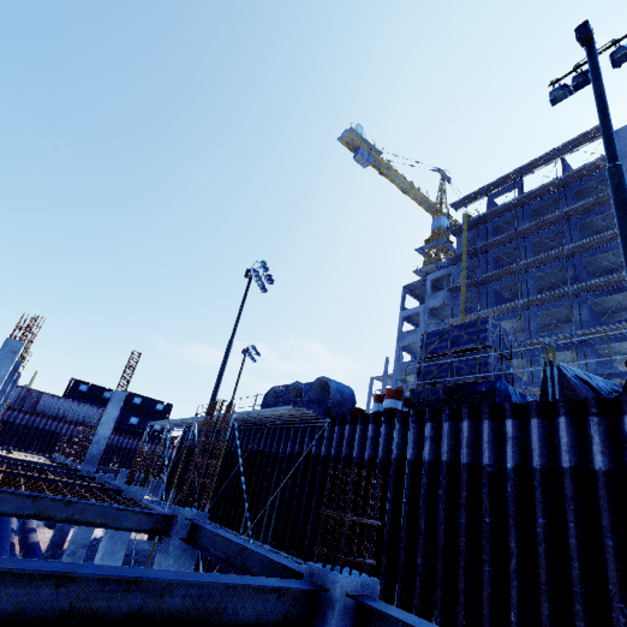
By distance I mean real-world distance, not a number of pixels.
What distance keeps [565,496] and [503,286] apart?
3525cm

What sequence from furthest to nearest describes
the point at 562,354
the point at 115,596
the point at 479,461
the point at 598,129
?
the point at 598,129
the point at 562,354
the point at 479,461
the point at 115,596

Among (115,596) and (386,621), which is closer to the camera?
(115,596)

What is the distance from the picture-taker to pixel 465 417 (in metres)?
8.56

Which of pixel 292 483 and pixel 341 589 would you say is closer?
pixel 341 589

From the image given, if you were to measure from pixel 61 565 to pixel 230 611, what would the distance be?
1.54m

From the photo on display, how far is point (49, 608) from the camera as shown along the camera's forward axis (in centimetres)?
288

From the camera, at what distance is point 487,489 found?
24.8 ft

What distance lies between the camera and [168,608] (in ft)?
10.9

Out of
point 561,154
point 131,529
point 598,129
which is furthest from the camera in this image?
point 561,154

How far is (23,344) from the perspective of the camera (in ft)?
49.8

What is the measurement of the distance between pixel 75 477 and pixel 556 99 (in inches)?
853

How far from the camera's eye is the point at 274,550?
11.8 meters

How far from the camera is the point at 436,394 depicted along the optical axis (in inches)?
413

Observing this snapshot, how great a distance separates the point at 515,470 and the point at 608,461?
155 cm

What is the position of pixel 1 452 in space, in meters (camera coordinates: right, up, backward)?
(-14.94, -6.67, -18.70)

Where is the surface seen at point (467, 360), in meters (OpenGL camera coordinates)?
(4.15, -1.28, -10.25)

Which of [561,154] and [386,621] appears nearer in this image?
[386,621]

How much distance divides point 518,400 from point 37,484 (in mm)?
12658

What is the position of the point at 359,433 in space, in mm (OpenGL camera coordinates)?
(1347, -3461, -11086)

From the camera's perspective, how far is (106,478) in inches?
617

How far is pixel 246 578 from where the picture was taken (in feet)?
12.5

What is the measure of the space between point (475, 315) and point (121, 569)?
38429 mm
